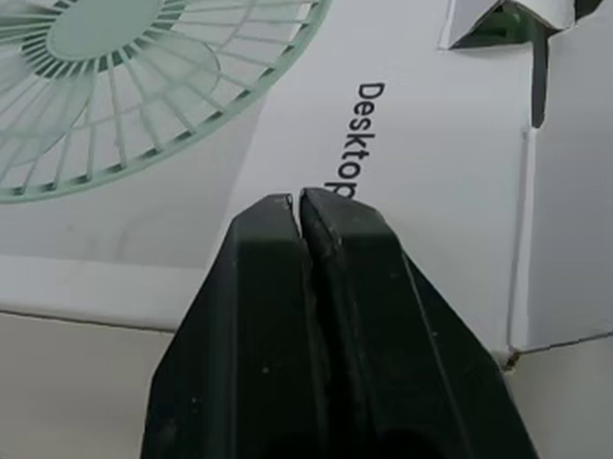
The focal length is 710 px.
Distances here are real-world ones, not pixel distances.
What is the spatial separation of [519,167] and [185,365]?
0.06 meters

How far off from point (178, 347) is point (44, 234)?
0.191ft

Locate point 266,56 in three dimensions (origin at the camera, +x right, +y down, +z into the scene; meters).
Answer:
(-0.008, -0.034, 0.137)

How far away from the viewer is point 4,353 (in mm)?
128

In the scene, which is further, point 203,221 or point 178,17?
point 178,17

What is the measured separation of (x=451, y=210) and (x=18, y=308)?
0.07 m

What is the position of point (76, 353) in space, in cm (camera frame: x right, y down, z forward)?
(-3.9, 2.1, 11.9)

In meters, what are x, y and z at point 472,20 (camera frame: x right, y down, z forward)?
(0.029, -0.037, 0.124)

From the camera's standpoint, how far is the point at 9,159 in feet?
0.45

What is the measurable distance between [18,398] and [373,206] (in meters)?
0.09

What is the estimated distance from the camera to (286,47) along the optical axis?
13.8 cm

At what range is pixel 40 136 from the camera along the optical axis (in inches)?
5.44

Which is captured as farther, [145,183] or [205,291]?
[145,183]

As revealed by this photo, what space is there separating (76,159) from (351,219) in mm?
64

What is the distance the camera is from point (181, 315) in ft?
0.34

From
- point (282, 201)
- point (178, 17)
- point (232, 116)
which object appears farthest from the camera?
point (178, 17)

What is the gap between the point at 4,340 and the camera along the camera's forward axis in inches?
4.87

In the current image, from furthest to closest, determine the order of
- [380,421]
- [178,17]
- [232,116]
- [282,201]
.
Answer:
[178,17] > [232,116] > [282,201] > [380,421]

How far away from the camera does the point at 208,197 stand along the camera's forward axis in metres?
0.12

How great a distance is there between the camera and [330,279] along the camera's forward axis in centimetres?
7.5

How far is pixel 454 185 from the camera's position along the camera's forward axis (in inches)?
4.22

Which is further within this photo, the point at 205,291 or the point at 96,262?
the point at 96,262
